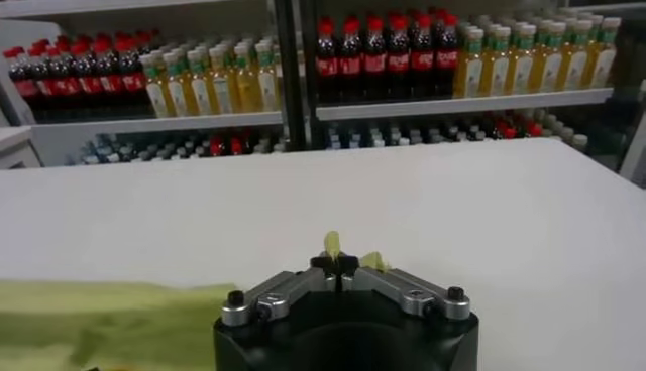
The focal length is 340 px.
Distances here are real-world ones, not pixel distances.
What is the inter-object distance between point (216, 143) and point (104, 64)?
40.0 cm

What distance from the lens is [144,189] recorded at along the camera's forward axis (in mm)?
508

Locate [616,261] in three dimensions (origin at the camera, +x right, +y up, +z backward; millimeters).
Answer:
(273, -68, -313)

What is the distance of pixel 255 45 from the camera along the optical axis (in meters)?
0.99

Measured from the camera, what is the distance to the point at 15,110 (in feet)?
3.63

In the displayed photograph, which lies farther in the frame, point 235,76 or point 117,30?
point 117,30

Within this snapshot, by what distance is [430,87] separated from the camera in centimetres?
101.5

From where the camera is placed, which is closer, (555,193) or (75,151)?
(555,193)

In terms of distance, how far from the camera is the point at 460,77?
39.30 inches

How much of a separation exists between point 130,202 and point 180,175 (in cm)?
8.5

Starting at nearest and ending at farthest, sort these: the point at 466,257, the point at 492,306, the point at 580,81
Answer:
the point at 492,306
the point at 466,257
the point at 580,81

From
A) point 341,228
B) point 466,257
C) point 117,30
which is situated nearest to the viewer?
point 466,257

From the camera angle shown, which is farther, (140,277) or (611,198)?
(611,198)

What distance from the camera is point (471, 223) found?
1.245 ft

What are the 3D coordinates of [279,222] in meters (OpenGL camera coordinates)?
(-0.058, -0.040, -0.408)

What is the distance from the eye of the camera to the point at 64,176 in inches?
22.21

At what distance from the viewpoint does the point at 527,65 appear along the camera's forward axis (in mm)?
961

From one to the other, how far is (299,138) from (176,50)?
479 millimetres

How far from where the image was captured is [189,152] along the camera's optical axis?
1237mm

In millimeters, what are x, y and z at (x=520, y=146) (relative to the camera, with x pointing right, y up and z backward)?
(314, 69, -540)

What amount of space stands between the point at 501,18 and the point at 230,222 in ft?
3.68

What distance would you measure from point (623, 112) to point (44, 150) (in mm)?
1936

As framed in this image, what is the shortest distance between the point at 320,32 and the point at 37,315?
0.90 metres
